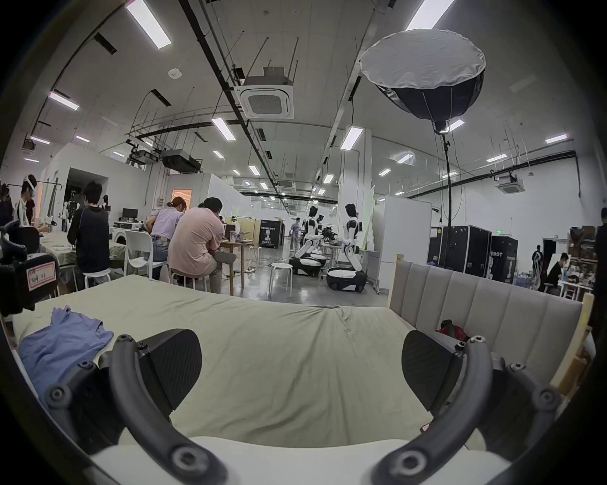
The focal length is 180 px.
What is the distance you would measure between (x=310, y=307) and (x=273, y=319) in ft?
0.905

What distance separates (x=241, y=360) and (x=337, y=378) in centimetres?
31.8

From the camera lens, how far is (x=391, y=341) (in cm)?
66.9

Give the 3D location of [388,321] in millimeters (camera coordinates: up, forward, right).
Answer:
(-441, 872, 473)

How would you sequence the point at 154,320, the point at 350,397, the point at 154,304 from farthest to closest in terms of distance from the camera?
the point at 154,304
the point at 154,320
the point at 350,397

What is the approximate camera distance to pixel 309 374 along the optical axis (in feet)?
1.546

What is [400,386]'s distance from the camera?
0.391m

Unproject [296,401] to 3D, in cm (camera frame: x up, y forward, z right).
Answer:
(-41.9, 35.5, -1.7)

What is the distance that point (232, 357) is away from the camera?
19.54 inches

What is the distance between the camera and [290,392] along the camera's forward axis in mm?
385

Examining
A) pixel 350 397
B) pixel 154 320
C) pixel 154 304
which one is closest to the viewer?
pixel 350 397

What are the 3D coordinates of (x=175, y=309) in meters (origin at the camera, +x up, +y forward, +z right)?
(-0.335, 0.716, -0.642)

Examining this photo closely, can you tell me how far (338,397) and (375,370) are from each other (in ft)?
0.612

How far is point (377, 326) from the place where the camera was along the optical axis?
81.3cm

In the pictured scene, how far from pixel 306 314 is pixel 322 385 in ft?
1.660

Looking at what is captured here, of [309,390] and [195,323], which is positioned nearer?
[309,390]

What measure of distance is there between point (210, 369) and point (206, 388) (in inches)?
3.22

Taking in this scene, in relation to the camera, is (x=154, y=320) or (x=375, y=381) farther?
(x=154, y=320)

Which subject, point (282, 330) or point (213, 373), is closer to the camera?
point (213, 373)

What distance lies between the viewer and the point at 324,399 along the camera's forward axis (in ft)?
1.199

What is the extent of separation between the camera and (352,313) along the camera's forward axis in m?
0.981

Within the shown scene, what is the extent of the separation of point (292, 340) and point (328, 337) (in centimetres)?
16.1

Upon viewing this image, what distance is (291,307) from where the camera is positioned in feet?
3.327
